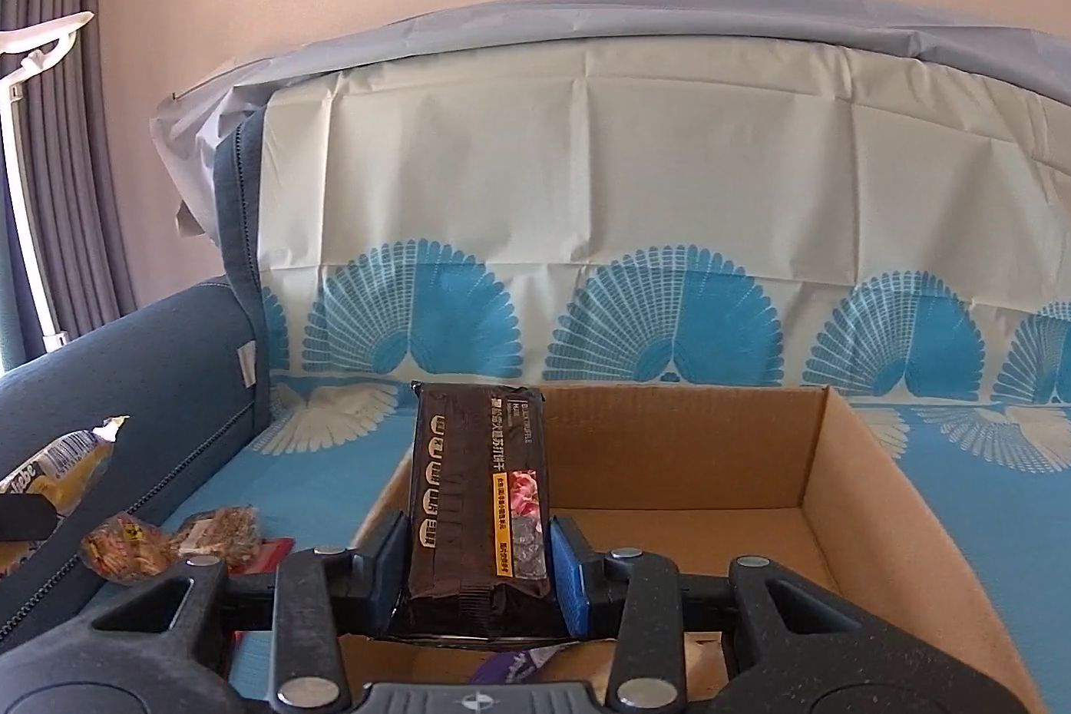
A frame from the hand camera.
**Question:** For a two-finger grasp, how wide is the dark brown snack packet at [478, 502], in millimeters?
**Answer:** 33 millimeters

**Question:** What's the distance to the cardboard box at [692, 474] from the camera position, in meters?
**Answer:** 0.396 meters

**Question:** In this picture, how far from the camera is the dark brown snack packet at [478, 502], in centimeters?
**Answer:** 13.8 centimeters

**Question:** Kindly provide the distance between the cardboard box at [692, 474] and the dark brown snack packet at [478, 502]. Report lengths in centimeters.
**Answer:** 30.3 centimeters

